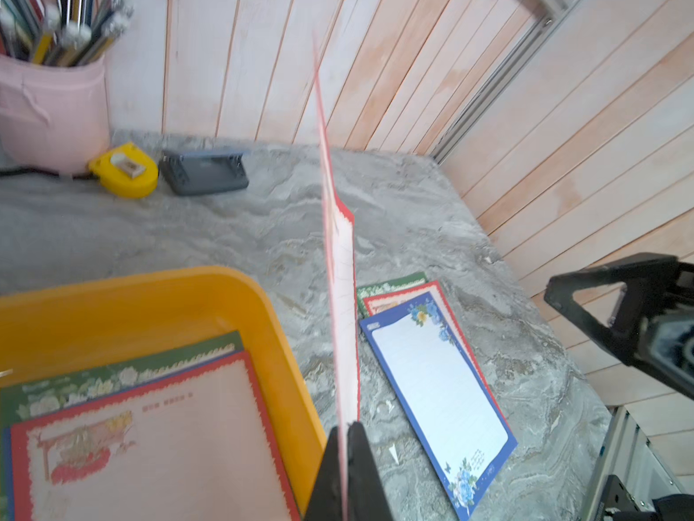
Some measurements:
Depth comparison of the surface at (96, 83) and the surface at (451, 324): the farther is the surface at (451, 324).
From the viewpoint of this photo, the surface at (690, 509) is 37cm away.
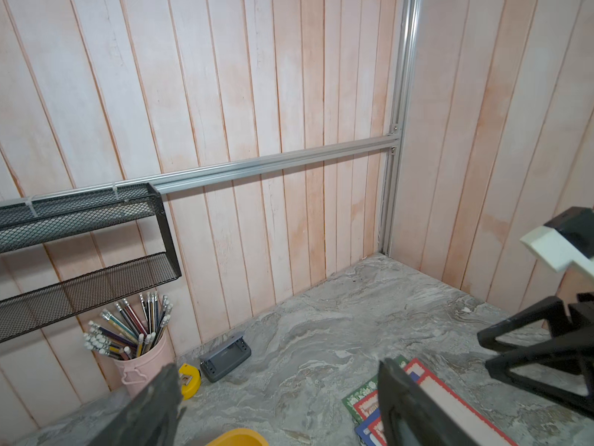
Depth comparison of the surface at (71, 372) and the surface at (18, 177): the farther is the surface at (71, 372).
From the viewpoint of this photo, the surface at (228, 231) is 57cm away.
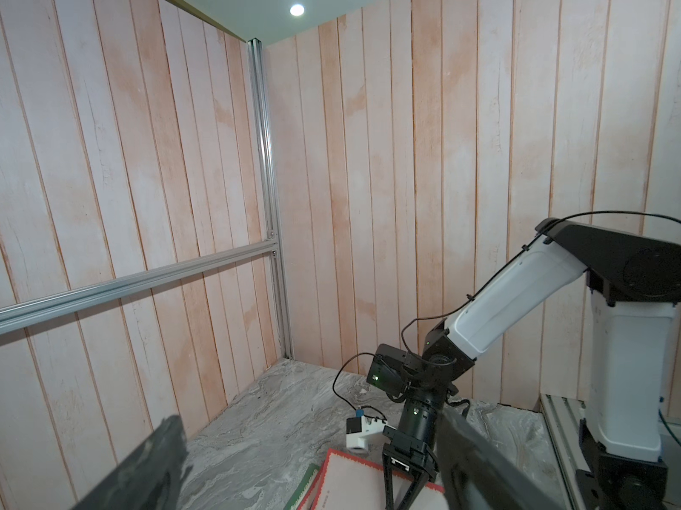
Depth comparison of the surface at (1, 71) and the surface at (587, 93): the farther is the surface at (587, 93).
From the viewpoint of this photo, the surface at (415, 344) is 81cm away.
